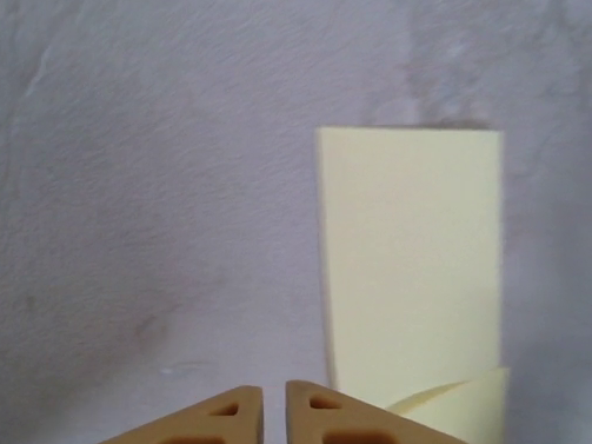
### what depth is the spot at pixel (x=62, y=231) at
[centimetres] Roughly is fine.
Looks like 9 centimetres.

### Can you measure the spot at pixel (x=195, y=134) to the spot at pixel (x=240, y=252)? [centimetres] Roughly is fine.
I'd say 3 centimetres.

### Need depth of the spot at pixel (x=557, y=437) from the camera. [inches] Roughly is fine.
It's about 10 inches away.

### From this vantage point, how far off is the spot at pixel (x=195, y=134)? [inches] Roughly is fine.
Somewhere near 4 inches.

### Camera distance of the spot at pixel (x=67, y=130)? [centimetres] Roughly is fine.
The camera is 9 centimetres from the spot at pixel (x=67, y=130).

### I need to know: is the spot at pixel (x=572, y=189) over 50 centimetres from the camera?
no

